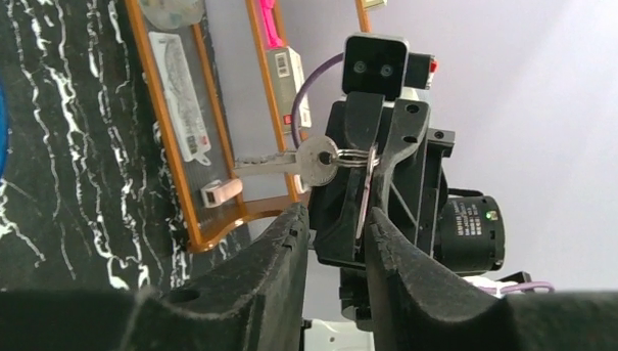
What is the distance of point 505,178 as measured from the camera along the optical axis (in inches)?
31.00

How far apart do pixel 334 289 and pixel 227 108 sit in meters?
0.420

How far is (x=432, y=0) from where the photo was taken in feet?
2.544

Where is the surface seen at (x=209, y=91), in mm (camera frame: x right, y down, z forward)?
(-161, -138, 732)

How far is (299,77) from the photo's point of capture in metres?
0.627

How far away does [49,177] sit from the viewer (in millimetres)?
417

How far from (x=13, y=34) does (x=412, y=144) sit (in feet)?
1.227

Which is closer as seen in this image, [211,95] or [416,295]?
[416,295]

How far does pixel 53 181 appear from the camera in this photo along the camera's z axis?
0.420 meters

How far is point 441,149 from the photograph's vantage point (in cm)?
26.7

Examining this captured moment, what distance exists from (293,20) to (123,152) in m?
0.455

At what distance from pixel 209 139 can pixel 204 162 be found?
0.194ft

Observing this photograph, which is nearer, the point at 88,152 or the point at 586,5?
the point at 88,152

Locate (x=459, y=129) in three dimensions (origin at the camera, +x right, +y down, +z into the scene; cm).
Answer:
(27.7, -8.5, 79.3)

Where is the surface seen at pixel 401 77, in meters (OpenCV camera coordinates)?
(0.062, -0.065, 0.288)

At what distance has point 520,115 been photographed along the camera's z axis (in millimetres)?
761

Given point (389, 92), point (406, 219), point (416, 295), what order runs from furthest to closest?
point (389, 92)
point (406, 219)
point (416, 295)

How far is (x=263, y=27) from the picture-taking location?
590 millimetres

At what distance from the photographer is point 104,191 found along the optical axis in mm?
485

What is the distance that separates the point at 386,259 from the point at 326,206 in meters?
0.144

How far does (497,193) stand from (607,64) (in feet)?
0.942

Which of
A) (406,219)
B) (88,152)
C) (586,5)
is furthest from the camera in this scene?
(586,5)

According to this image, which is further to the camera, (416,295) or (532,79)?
(532,79)
